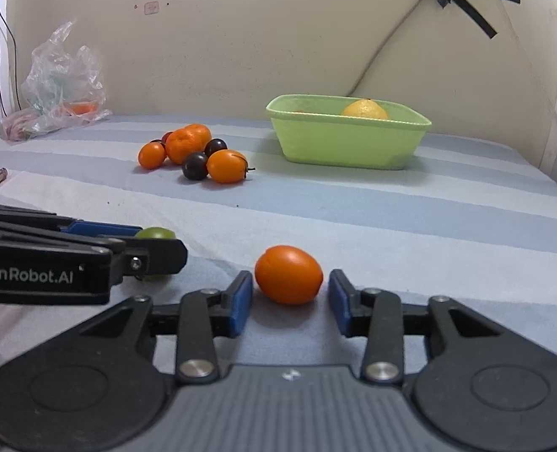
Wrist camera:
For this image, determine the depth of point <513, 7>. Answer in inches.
11.7 inches
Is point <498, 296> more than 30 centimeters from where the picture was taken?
nope
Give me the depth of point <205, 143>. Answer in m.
0.324 meters
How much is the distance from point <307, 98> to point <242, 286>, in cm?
36.6 centimeters
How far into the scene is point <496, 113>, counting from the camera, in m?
0.404 meters
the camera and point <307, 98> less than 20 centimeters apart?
nope
